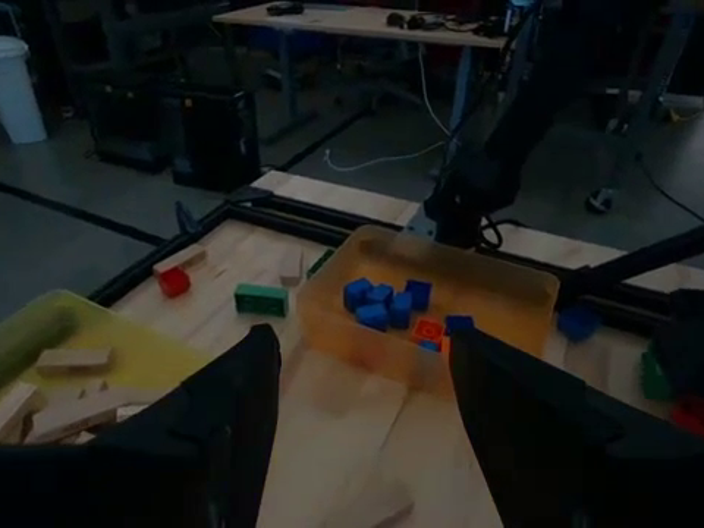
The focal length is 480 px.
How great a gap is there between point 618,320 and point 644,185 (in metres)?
2.660

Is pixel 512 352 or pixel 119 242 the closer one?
pixel 512 352

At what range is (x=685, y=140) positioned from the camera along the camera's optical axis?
11.210ft

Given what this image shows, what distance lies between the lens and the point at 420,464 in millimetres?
432

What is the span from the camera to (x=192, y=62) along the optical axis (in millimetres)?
3768

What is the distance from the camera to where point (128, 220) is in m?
2.387

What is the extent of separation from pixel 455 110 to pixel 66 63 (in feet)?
8.902

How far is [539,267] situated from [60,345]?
616 mm

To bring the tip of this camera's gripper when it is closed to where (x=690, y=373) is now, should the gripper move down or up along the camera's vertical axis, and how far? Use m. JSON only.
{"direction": "down", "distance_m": 0.066}

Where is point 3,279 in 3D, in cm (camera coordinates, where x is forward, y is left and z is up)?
(197.5, 152.0, -6.7)

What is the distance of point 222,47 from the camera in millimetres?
3759

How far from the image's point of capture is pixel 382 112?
3.698m

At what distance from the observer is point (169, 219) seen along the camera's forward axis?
7.898 ft

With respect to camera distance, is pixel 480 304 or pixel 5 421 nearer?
pixel 5 421

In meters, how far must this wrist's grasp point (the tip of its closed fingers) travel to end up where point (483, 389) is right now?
0.028

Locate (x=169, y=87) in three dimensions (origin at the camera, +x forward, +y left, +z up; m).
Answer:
(2.513, 0.988, 0.955)

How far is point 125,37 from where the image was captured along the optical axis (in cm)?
323.6

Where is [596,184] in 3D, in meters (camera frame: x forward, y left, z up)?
(2.801, -1.404, 0.460)

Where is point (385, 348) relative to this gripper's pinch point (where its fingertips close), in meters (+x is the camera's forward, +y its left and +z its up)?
(0.377, -0.029, -0.066)

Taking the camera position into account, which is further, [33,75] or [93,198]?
[33,75]

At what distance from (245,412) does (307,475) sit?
0.383m

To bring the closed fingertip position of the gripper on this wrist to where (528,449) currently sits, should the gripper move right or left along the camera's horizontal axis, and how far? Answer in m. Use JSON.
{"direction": "right", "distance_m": 0.023}

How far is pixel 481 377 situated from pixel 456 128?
9.781 ft

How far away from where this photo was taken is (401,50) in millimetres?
3620

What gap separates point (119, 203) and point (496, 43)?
2126 mm

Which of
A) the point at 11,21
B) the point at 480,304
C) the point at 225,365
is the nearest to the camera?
the point at 225,365

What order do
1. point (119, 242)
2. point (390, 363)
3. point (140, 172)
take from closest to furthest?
point (390, 363) → point (119, 242) → point (140, 172)
